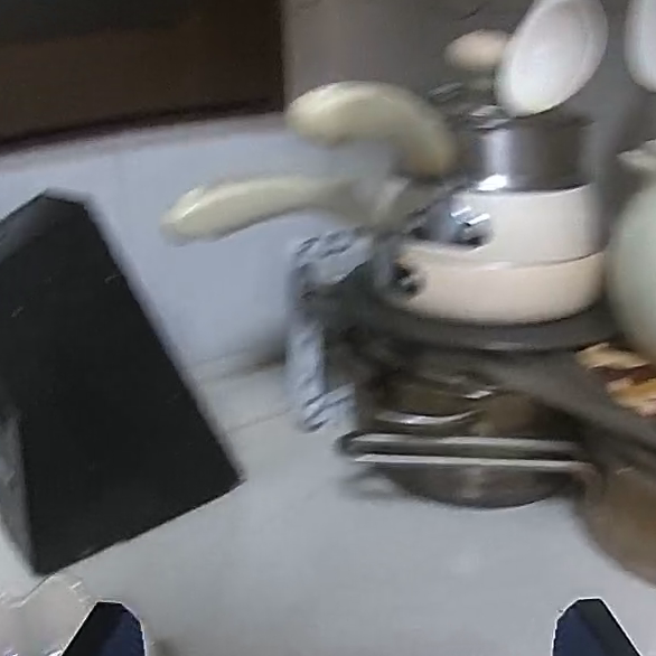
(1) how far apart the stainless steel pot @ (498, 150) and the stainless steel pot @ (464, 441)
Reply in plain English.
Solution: Measured in 3D, the distance from the stainless steel pot @ (498, 150) to the stainless steel pot @ (464, 441) is 18.5 cm.
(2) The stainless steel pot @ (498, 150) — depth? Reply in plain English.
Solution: The distance between the lens and the stainless steel pot @ (498, 150) is 39.4 cm.
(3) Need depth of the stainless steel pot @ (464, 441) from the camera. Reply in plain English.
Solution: In this image, the depth of the stainless steel pot @ (464, 441) is roughly 43.5 cm.
